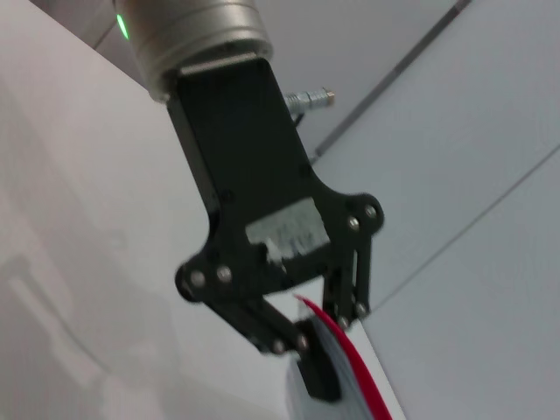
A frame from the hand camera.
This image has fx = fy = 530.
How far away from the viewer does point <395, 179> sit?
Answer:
62.7 centimetres
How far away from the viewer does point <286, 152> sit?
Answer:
14.7 centimetres
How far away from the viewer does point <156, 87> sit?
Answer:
14.8 centimetres
